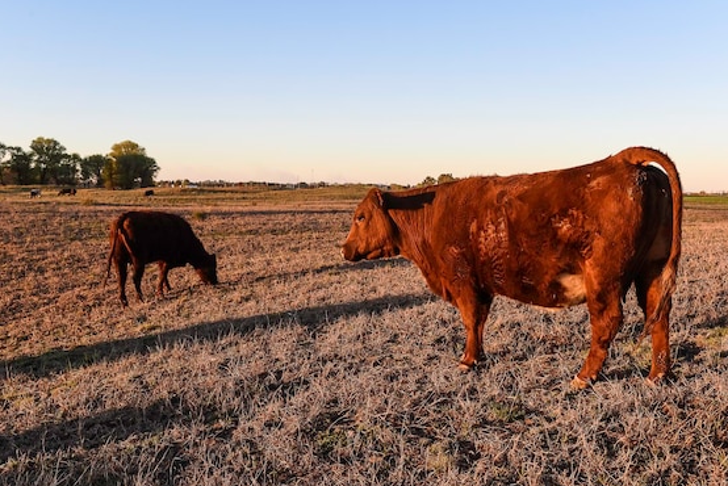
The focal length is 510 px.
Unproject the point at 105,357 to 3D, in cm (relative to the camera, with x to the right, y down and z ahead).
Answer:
(-399, 178, 805)

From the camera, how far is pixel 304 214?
115 ft

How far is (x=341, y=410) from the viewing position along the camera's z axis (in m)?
4.19

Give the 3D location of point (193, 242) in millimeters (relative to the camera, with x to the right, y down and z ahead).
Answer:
(-4680, -21, 14169)

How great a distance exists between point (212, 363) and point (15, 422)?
6.28ft

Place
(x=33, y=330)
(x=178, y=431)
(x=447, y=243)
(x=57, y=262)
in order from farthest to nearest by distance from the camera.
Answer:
(x=57, y=262) > (x=33, y=330) > (x=447, y=243) > (x=178, y=431)

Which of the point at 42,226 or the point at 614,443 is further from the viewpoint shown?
the point at 42,226

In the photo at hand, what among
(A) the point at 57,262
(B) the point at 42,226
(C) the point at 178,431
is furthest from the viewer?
(B) the point at 42,226

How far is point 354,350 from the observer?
6091mm

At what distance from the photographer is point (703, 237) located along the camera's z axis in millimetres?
19232

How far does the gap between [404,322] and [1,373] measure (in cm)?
615

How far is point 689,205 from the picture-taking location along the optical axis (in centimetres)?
5232

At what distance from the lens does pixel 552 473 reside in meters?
3.13

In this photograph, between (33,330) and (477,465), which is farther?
(33,330)

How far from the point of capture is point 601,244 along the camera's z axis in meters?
4.24

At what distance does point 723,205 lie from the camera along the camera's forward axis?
171 ft

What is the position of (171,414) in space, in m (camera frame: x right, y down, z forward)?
(-1.73, 1.54, 4.67)

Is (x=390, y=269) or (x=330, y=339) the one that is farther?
(x=390, y=269)

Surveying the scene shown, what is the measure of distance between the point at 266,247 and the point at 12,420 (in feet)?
52.0

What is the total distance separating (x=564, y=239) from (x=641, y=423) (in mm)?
1624

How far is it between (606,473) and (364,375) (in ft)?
7.79

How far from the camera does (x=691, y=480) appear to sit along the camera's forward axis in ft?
9.66

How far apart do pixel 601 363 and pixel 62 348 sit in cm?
867
